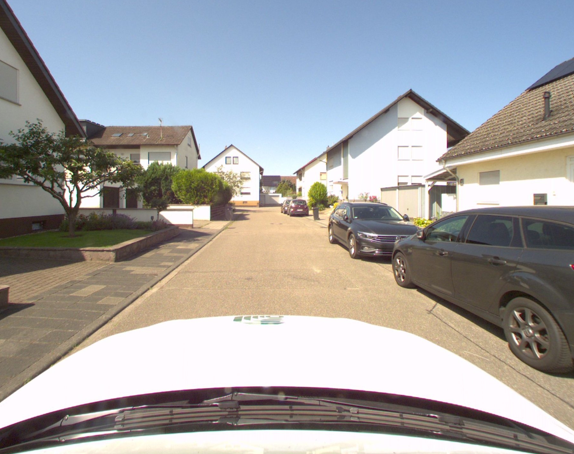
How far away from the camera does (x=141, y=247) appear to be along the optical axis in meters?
8.72

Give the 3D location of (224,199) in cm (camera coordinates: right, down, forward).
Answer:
(-601, -256, 2823)

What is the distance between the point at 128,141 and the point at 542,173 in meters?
33.3

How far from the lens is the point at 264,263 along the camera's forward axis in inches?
291

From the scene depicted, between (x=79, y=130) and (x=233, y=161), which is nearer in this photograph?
(x=79, y=130)

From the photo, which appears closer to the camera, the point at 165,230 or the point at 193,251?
the point at 193,251

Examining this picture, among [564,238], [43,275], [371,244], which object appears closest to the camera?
[564,238]

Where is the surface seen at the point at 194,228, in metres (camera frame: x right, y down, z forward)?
(-4.88, 0.07, 15.73)

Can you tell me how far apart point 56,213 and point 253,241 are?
8422 millimetres

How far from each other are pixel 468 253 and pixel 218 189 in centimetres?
1917

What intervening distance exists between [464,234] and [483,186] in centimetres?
1101

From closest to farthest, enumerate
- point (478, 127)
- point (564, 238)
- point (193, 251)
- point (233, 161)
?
1. point (564, 238)
2. point (193, 251)
3. point (478, 127)
4. point (233, 161)

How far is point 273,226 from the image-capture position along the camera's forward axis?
17.5 meters

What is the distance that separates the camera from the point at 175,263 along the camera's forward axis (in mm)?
7393

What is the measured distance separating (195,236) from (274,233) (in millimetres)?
3490

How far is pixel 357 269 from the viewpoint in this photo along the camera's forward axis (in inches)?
280

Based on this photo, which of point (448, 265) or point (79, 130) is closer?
point (448, 265)

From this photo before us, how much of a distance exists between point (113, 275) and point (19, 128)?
27.3 feet

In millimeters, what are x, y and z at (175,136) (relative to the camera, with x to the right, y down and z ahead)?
(-12722, -10056, 32992)

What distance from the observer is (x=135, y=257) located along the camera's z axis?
788 centimetres

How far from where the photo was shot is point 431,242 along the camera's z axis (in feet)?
16.4

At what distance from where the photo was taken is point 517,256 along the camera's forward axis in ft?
11.1

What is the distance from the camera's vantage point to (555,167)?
10.3m
